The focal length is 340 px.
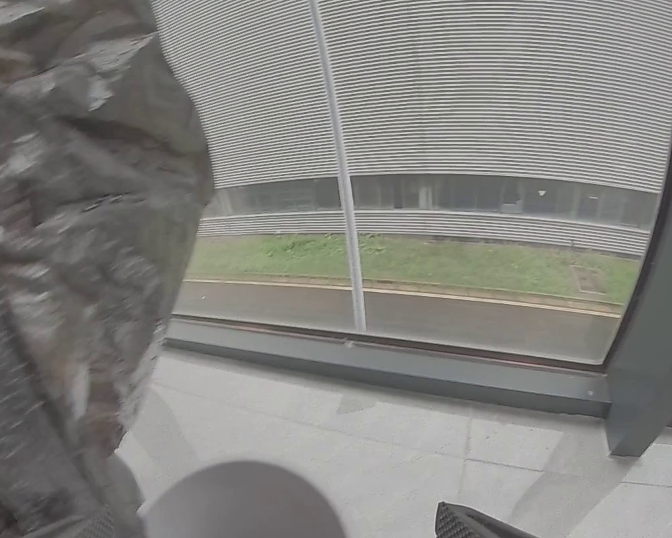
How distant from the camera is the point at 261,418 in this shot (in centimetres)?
62.1

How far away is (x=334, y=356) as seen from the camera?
0.694 meters

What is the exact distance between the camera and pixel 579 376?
0.577 meters

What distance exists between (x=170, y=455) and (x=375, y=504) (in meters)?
0.399

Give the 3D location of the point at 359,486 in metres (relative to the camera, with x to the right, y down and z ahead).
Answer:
(0.050, 0.342, 0.489)

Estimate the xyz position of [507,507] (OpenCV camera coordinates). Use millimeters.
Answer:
(280, 342, 431)

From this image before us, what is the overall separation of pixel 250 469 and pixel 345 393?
1.231ft

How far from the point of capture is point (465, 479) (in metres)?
0.482

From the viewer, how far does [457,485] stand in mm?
476

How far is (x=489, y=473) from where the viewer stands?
0.485m

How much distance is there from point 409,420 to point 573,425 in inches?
12.20

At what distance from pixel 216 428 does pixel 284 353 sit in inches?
8.43

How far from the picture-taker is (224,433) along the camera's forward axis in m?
0.593

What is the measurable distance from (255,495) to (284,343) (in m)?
0.437

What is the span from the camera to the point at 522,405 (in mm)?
581

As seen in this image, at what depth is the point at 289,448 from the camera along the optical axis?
56.0 cm

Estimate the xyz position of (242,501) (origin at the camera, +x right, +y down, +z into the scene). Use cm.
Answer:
(-9.8, 25.6, 31.8)

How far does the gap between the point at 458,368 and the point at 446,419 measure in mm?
98
